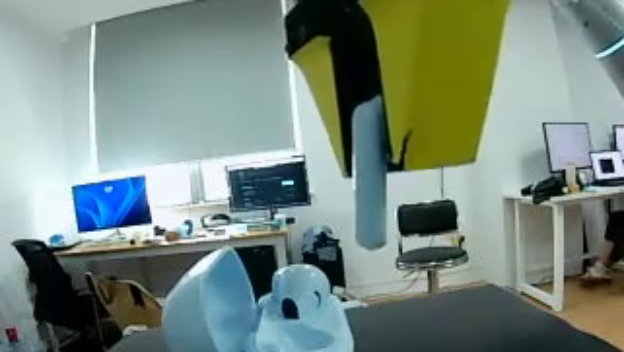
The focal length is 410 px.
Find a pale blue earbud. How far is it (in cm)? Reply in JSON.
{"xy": [372, 177], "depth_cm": 8.3}
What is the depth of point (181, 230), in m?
2.28
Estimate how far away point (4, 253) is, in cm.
205.1
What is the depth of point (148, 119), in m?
2.84
